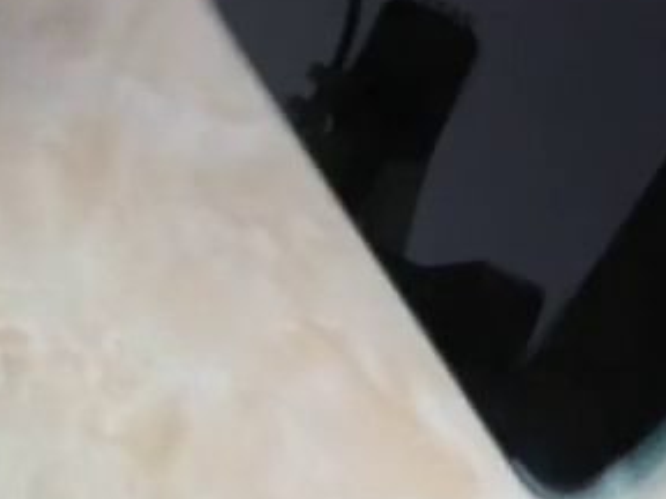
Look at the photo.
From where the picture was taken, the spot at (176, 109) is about 26.7cm away.
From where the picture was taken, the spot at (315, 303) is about 22.7cm away.
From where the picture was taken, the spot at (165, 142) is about 26.7cm away.
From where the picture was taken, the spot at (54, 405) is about 27.8cm away.
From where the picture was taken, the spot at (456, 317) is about 19.7cm away.
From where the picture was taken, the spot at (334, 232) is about 22.7cm away.
